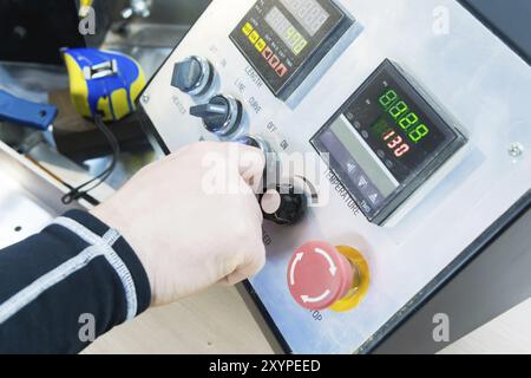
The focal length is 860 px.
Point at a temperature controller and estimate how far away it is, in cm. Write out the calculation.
Location: (386, 142)
Opposite edges: (361, 210), (408, 80)
Apparent size = √((408 - 361)² + (210 - 80)²) = 138 px
Physical size ≈ 9.3 cm
Distance from the camera = focal length · physical size / apparent size = 860 · 9.3 / 138 = 58.0 cm
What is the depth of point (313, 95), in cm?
62.8
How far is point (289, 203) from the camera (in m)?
0.61
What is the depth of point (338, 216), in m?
0.61
